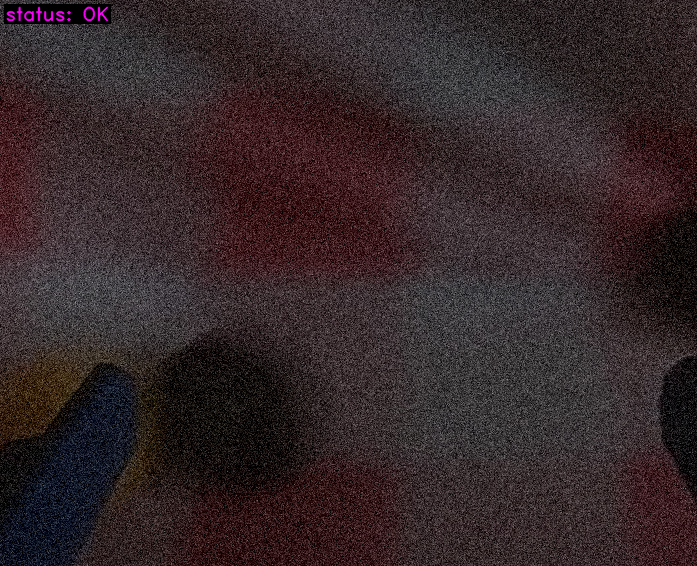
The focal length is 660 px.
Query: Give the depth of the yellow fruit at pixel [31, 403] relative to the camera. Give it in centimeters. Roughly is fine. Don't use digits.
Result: fifteen centimetres
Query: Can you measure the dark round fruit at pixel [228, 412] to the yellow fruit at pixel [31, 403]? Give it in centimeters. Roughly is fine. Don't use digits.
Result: five centimetres
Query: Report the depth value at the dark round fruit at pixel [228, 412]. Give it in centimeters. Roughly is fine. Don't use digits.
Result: sixteen centimetres
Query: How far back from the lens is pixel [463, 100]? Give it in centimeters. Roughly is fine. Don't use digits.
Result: sixteen centimetres
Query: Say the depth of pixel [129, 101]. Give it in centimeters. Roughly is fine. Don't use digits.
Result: seventeen centimetres
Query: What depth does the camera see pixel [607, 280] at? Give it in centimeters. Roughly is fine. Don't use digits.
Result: nineteen centimetres
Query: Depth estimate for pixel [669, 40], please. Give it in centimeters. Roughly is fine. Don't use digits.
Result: fourteen centimetres
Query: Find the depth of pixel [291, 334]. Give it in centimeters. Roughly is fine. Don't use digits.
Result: nineteen centimetres
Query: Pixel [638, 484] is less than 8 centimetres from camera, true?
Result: no
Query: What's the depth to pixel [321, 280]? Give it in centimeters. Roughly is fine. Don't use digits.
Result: twenty centimetres
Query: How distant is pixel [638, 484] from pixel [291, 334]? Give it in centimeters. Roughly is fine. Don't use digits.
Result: eleven centimetres
